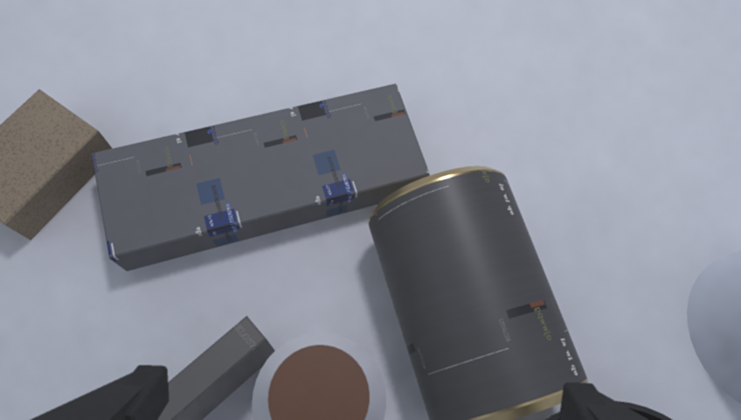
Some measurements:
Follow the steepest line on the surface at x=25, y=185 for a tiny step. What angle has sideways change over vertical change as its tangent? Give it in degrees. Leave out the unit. 90
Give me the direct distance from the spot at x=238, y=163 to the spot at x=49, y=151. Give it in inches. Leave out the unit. 3.8
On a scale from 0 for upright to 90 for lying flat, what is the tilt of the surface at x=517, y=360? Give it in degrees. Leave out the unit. 87
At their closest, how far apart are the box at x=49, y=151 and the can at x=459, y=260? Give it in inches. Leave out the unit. 6.0
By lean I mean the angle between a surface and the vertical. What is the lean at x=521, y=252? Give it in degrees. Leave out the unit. 57
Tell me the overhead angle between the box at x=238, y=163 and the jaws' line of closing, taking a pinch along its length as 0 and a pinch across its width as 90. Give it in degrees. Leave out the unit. 20
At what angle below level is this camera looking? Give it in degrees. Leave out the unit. 70
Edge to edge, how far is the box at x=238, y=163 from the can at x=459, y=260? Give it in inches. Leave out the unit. 0.6
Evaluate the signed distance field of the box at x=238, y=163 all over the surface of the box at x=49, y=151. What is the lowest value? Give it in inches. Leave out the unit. 0.2
